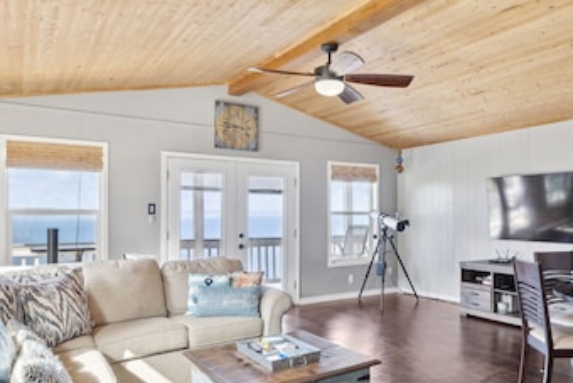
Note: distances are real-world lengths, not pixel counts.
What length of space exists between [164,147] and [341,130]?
2613mm

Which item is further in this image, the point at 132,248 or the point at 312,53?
the point at 132,248

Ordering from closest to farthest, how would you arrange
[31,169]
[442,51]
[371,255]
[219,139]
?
[442,51]
[31,169]
[219,139]
[371,255]

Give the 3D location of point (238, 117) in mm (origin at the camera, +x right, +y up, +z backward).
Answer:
(-578, 949, -6313)

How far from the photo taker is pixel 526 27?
143 inches

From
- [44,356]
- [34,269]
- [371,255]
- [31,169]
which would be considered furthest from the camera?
[371,255]

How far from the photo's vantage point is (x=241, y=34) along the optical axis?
13.9 feet

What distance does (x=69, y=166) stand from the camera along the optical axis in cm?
535

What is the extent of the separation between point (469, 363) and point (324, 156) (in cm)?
387

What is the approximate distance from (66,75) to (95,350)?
9.03 ft

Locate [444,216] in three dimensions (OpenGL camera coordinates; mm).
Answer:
(2353, -379, -6738)

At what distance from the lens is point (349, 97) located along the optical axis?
14.0 ft

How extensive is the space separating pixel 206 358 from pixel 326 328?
2.73 meters

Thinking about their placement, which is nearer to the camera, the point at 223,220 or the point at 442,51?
the point at 442,51

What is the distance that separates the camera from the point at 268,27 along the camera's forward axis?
4087 millimetres

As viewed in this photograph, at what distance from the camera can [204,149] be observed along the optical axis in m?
6.10

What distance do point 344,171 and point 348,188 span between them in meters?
0.27

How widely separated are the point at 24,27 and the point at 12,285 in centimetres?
168

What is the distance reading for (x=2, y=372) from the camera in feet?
6.45

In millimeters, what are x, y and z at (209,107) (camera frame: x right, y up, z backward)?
(-913, 1041, -6140)

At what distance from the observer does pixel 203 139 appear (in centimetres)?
608

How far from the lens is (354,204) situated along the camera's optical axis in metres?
7.24
